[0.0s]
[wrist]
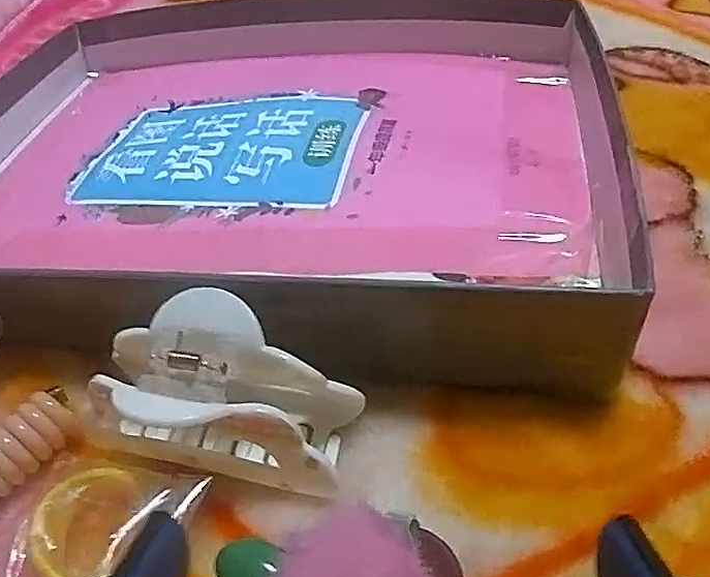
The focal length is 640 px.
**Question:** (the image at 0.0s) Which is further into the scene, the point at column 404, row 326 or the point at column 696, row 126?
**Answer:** The point at column 696, row 126.

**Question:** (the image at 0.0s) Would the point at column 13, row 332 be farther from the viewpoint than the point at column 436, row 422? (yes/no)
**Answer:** Yes.

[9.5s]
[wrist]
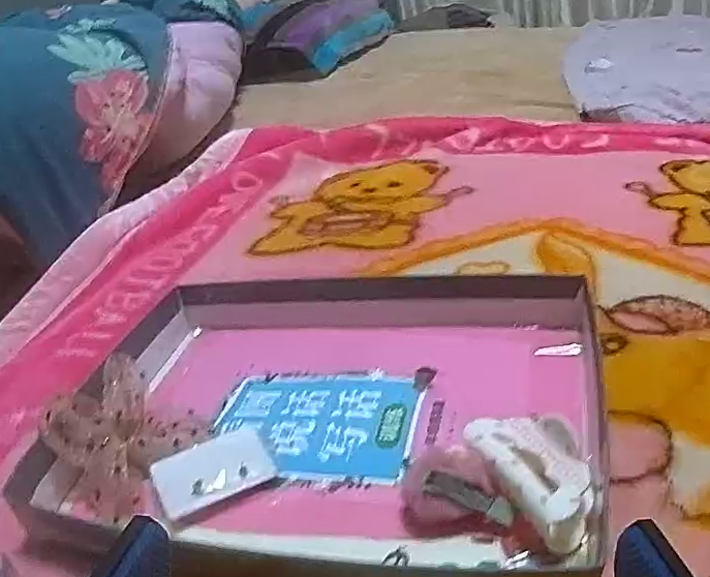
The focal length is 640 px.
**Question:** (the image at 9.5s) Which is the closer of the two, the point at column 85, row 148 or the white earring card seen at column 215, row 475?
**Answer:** The white earring card seen at column 215, row 475.

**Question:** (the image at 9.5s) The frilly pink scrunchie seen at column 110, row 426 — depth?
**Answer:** About 354 mm.

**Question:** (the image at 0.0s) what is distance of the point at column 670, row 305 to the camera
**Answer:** About 189 mm.

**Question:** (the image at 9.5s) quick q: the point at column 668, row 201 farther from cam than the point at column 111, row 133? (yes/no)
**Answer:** No.

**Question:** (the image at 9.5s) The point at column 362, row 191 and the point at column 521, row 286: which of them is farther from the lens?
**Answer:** The point at column 362, row 191.

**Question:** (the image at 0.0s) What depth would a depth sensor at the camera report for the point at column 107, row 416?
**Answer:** About 152 mm.

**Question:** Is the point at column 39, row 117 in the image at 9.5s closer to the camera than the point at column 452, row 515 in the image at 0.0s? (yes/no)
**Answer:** No.

